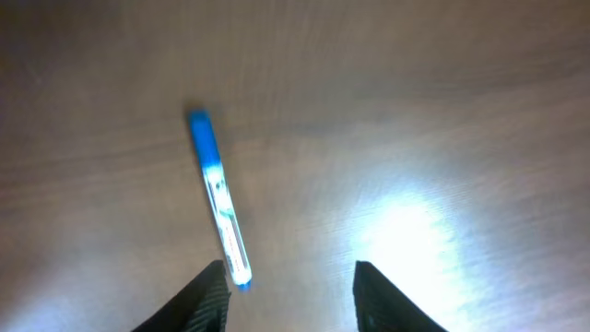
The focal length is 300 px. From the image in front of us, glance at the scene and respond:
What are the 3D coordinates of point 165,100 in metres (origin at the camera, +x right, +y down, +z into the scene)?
(-0.090, -0.046, 0.211)

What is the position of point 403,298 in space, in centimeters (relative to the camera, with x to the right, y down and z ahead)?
(2.5, 3.1, 6.8)

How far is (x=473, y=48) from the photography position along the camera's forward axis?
230mm

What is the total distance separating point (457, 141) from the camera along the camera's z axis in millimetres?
245

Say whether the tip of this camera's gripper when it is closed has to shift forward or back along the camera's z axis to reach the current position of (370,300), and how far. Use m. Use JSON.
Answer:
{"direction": "back", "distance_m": 0.019}

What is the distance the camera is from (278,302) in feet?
0.840

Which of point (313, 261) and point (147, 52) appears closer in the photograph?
point (147, 52)

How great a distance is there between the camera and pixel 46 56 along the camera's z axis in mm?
196

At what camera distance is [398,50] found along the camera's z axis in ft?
0.733

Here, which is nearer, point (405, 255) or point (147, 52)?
point (147, 52)

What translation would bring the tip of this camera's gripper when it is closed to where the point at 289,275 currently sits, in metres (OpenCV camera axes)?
(-0.002, 0.058, 0.157)

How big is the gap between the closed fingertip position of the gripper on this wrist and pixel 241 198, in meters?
0.143

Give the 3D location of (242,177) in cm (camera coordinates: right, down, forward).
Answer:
(-3.8, 1.0, 22.9)

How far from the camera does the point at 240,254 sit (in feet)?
0.752

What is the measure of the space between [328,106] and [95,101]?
0.165m

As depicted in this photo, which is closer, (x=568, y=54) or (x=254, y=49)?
(x=254, y=49)

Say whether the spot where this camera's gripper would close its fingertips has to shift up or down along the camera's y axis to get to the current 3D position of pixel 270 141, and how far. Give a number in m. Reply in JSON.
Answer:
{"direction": "up", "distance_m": 0.053}

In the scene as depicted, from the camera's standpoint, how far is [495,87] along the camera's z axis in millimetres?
239

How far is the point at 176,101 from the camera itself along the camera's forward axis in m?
0.212

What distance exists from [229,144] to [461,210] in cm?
20.5

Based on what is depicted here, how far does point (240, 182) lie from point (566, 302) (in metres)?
0.343

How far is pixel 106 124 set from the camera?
8.24 inches

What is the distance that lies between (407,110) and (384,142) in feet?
0.099

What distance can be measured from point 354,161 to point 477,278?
16.9 cm

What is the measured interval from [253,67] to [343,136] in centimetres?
8.5
